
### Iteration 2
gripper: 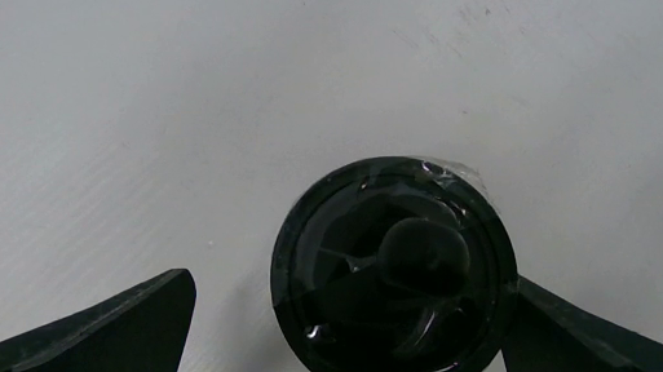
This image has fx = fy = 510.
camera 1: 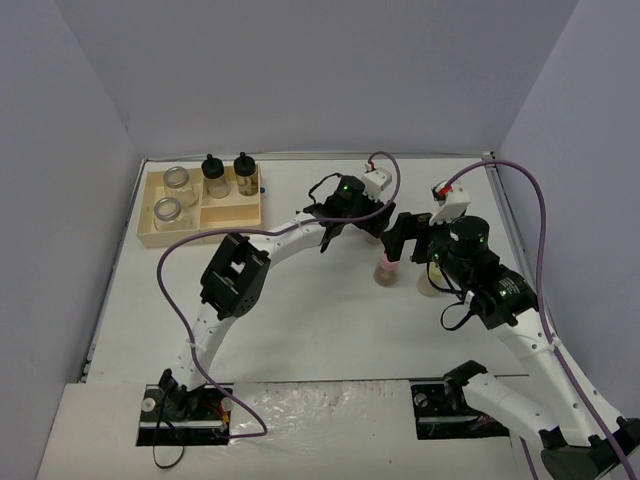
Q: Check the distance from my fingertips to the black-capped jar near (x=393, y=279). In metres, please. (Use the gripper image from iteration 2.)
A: 0.058

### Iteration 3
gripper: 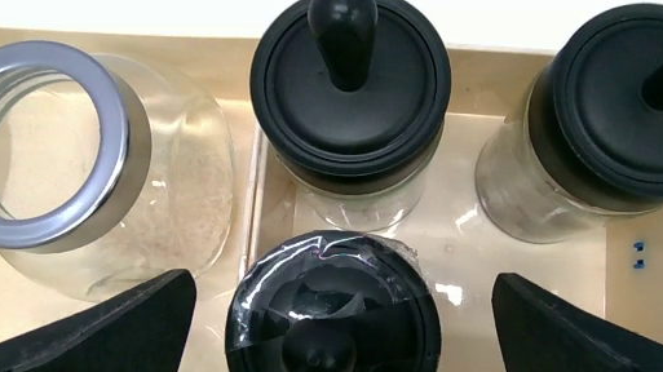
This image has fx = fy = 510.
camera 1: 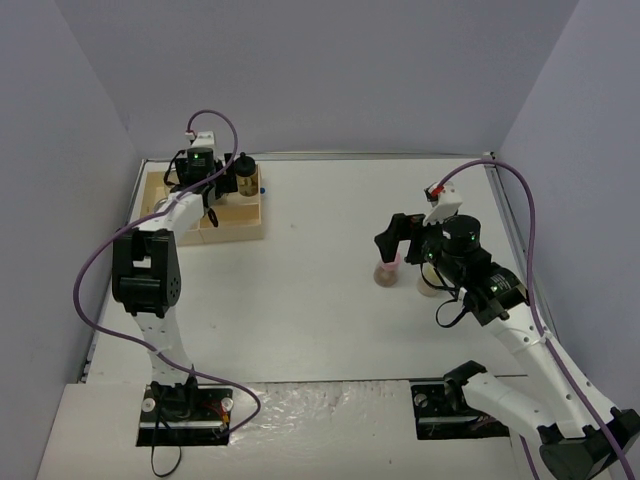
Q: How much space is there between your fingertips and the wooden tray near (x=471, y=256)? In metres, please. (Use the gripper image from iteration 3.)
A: 0.117
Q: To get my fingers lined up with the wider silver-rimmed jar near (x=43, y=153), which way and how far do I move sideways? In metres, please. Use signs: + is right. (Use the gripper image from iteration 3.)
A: -0.161
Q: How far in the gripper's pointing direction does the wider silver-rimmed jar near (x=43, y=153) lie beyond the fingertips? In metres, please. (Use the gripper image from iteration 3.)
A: 0.112
